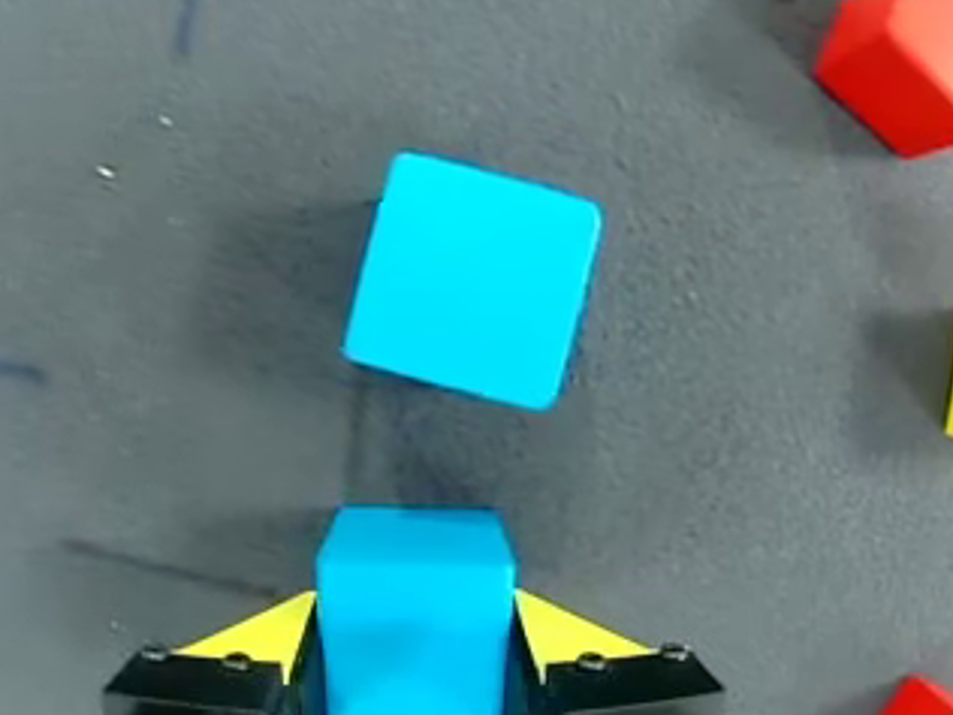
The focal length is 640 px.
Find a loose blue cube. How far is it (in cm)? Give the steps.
Pixel: (471, 276)
Opposite edges: (367, 253), (583, 311)
Span in pixels = √((583 - 367)² + (311 - 253)²) = 224 px
Actual span ≈ 3.0 cm
Depth = focal length × actual span / span in pixels = 640 × 3.0 / 224 = 8.6 cm
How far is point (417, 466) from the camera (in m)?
0.118
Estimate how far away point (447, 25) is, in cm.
11.2
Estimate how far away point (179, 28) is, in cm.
11.5
